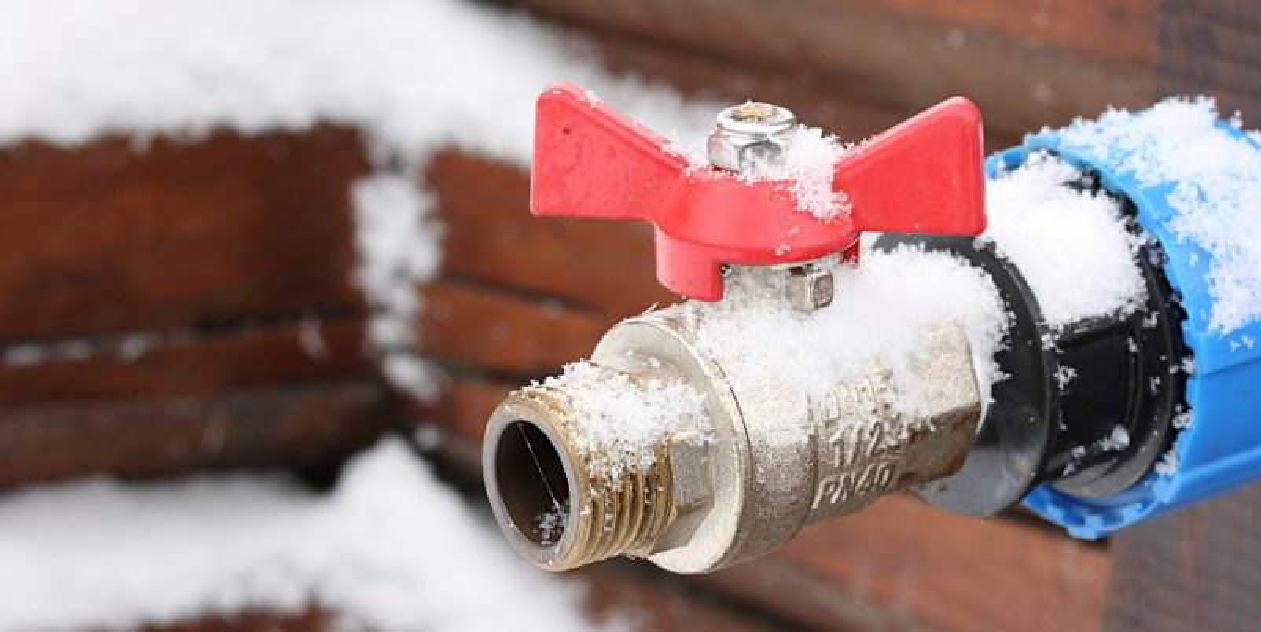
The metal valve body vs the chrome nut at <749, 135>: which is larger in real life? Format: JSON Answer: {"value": "metal valve body"}
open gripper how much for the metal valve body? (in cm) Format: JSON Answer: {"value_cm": 2.8}
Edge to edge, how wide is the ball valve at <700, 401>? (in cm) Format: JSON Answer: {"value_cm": 5.3}
